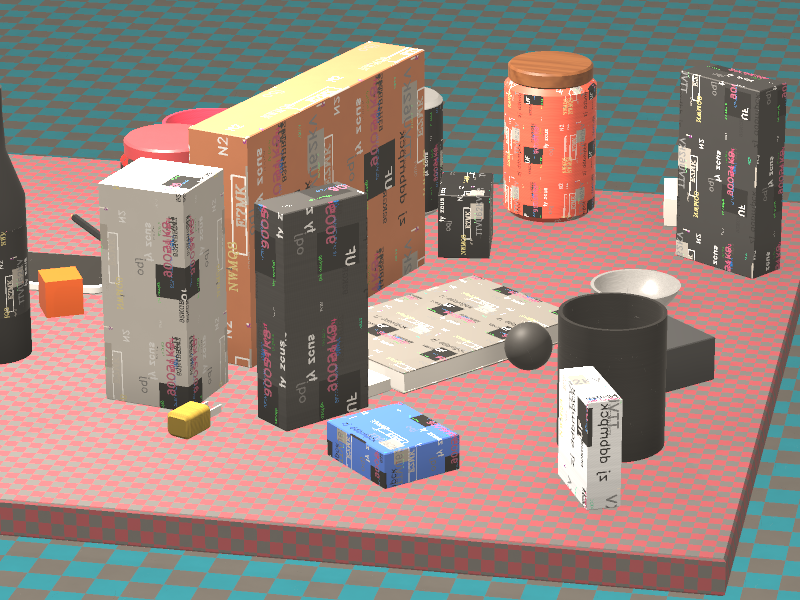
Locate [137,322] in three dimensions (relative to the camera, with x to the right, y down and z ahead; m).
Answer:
(-0.209, 0.018, 2.646)

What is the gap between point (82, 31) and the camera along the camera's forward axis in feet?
21.210

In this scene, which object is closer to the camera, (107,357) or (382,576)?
(107,357)

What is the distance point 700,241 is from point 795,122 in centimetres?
296.4

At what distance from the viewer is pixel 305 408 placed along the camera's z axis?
262.2cm

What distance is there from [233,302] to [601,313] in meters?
0.323

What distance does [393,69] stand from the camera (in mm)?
2868

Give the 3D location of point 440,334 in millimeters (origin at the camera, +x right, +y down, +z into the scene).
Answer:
(34, 29, 2765)

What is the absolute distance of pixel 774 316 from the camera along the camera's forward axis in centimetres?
285.3

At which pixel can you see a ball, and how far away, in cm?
(528, 346), 271.5 cm

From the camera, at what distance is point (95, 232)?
9.994ft

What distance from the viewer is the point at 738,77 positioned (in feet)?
9.576

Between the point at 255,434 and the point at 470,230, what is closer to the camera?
the point at 255,434

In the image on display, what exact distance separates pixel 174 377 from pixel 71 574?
1539 millimetres

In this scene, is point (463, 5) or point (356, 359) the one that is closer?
point (356, 359)

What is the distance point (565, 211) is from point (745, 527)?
1283 mm

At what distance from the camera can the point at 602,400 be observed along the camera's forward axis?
2.446 metres

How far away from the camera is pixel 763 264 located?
9.663ft

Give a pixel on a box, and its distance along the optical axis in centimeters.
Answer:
[163, 282], 262.4 centimeters
